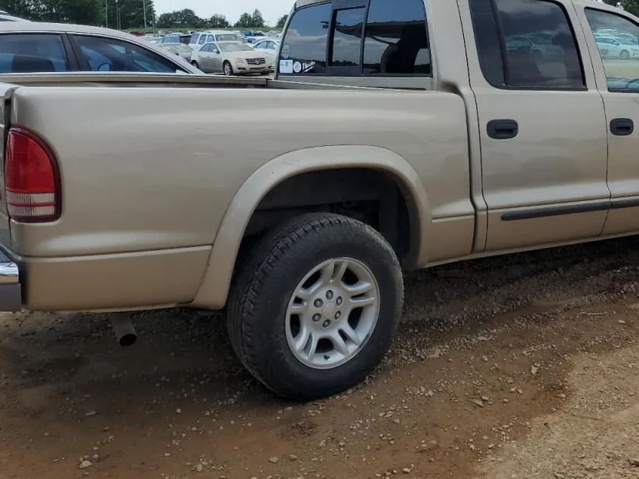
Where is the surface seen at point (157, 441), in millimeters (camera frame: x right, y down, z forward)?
(-648, 810, 3156)

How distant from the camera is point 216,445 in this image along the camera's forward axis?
3.10 m

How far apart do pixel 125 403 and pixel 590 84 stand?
2.88m

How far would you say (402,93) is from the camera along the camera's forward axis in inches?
134

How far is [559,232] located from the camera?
398 centimetres

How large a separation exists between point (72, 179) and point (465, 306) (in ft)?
8.33

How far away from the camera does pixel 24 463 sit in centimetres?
304

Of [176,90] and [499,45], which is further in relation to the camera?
[499,45]

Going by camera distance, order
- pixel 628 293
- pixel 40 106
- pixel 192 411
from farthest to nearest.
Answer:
pixel 628 293, pixel 192 411, pixel 40 106

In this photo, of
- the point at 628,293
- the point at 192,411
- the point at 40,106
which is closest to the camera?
the point at 40,106

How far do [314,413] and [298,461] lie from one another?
35 centimetres

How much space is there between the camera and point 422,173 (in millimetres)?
3404

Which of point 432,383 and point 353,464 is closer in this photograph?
point 353,464

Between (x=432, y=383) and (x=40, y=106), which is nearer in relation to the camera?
(x=40, y=106)

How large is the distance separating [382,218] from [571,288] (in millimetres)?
1675

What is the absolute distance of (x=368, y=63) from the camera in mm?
4102

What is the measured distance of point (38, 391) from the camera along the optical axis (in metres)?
3.61

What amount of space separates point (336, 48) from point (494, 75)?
3.54 feet

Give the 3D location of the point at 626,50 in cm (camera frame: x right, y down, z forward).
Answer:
(181, -112, 427)

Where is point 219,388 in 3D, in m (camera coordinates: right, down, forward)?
(-0.45, 0.68, 3.56)

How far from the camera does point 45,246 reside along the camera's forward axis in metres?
2.73

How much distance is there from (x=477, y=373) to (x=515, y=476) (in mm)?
853

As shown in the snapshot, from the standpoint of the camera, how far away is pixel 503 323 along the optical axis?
13.7 ft
